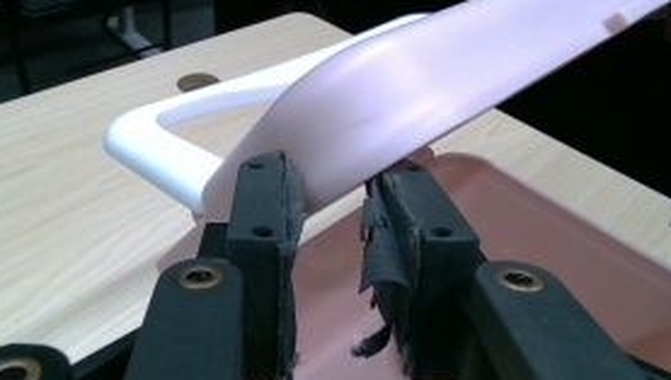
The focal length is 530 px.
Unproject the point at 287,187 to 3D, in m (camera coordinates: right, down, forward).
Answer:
(-0.009, -0.001, 0.096)

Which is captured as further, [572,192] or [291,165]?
[572,192]

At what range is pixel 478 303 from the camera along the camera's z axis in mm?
72

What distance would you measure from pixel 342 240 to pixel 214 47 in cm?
44.9

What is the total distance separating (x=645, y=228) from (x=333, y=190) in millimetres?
490

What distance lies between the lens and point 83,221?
0.409 m

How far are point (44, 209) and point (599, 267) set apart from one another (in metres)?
0.398

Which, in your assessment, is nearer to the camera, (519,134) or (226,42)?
(519,134)

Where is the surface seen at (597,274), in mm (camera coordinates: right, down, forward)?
(142, 46, 303)

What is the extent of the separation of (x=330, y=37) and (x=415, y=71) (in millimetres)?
654

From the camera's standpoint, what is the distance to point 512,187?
31.9cm

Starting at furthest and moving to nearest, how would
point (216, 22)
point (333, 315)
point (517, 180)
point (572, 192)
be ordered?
point (216, 22) > point (572, 192) > point (333, 315) > point (517, 180)

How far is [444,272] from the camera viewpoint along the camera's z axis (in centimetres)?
7.7

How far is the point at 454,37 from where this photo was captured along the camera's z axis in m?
0.102

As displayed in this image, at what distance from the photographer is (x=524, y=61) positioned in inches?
4.41

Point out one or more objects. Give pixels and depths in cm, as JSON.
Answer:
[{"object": "lid", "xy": [449, 76], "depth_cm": 9.7}]

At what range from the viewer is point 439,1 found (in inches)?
50.33

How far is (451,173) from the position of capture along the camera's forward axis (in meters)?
0.330
